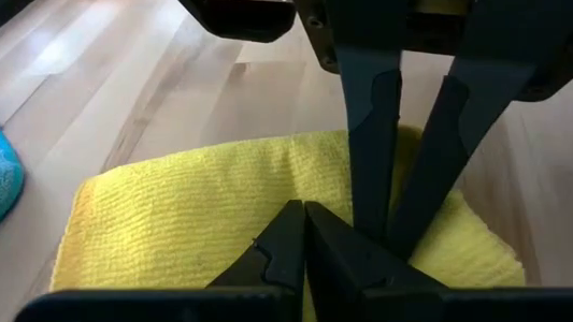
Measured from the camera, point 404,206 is 0.09 m away.
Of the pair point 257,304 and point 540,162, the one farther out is point 540,162.
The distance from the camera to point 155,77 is 0.20 m.
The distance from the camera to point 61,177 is 0.17 m.
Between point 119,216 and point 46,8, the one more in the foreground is point 119,216.
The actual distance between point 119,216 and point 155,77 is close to 0.12 m.
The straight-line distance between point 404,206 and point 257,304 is 0.06 m.
